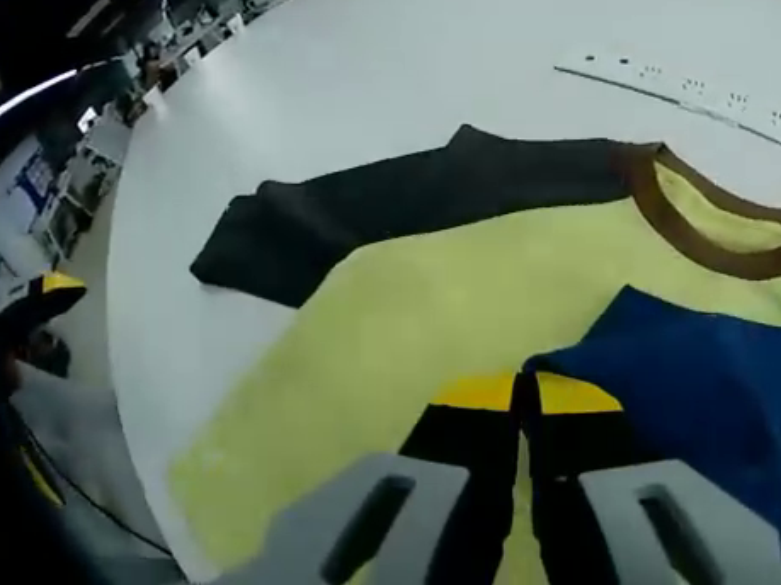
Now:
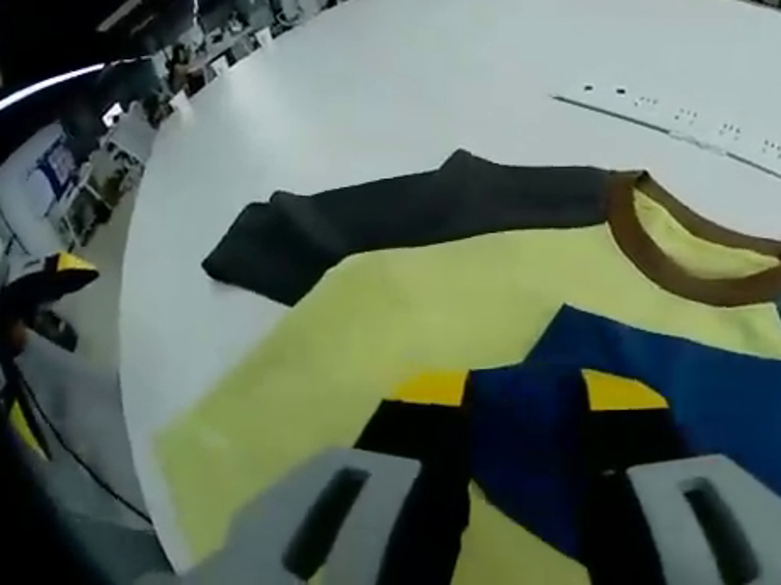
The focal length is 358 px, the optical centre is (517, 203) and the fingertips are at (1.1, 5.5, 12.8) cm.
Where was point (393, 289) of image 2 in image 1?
[410, 281]
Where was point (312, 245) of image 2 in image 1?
[311, 239]
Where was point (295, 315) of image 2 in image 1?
[303, 317]
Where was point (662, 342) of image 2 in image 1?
[705, 319]
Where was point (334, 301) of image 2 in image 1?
[346, 299]
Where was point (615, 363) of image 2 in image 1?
[669, 342]
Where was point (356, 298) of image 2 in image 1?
[370, 294]
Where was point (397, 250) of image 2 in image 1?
[409, 239]
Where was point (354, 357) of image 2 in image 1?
[378, 360]
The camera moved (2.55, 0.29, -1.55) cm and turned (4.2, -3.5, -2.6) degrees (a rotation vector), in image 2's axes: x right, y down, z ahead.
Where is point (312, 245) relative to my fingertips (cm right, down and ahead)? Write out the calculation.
Same point in image 1: (311, 239)
Lens distortion: too large to triangulate
Estimated depth ~ 24.3 cm
Right of the camera ~ -15.8 cm
Down from the camera ~ 3.3 cm
From the fingertips = (right, down, depth) - fingertips = (-15.8, 3.3, 24.3) - (1.1, 5.5, 12.8) = (-16.9, -2.2, 11.5) cm
Between the fingers? no
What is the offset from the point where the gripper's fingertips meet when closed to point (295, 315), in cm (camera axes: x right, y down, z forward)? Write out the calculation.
Same point in image 1: (303, 317)
Lens distortion: too large to triangulate
Estimated depth ~ 18.6 cm
Right of the camera ~ -14.0 cm
Down from the camera ~ 7.1 cm
From the fingertips = (right, down, depth) - fingertips = (-14.0, 7.1, 18.6) - (1.1, 5.5, 12.8) = (-15.1, 1.6, 5.8) cm
Between the fingers? no
